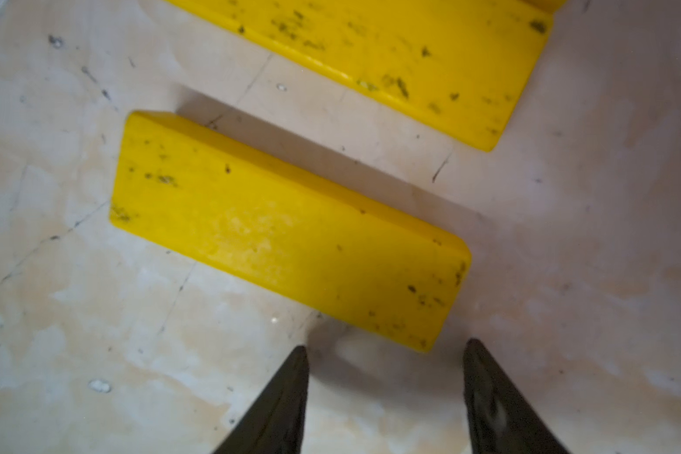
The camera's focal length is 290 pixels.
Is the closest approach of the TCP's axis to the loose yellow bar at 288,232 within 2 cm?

no

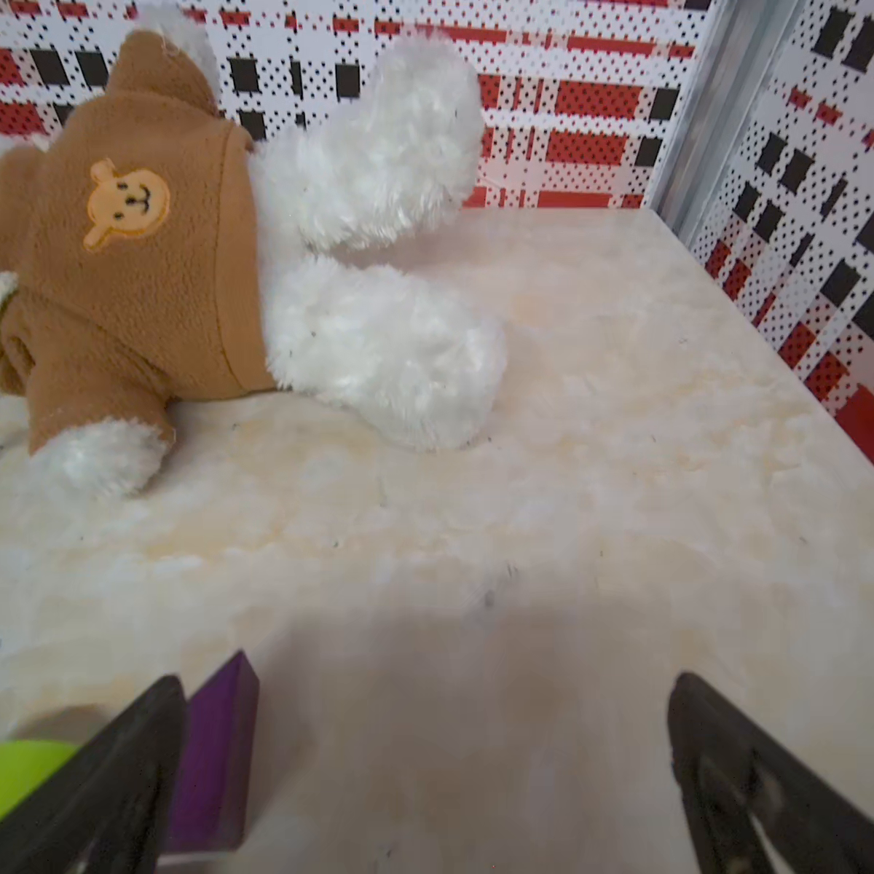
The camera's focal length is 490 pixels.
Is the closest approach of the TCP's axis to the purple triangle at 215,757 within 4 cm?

no

